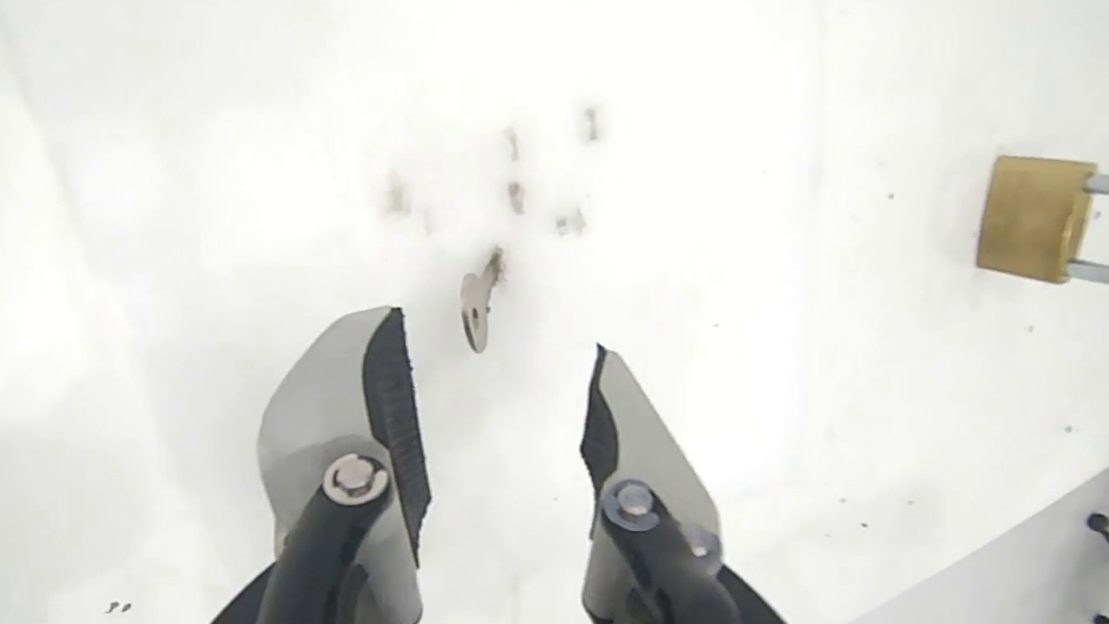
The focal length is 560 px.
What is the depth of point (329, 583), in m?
0.075
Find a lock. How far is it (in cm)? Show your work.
Pixel: (1036, 220)
Opposite edges: (1076, 280), (1092, 163)
Size in the image = √((1092 - 1076)² + (280 - 163)²) = 118 px
Real size ≈ 4.1 cm
Depth = focal length × real size / size in the image = 560 × 4.1 / 118 = 19.5 cm
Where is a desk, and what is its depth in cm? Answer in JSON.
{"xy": [158, 34], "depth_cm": 11.5}
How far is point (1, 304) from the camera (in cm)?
12.2
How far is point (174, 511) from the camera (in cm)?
15.2
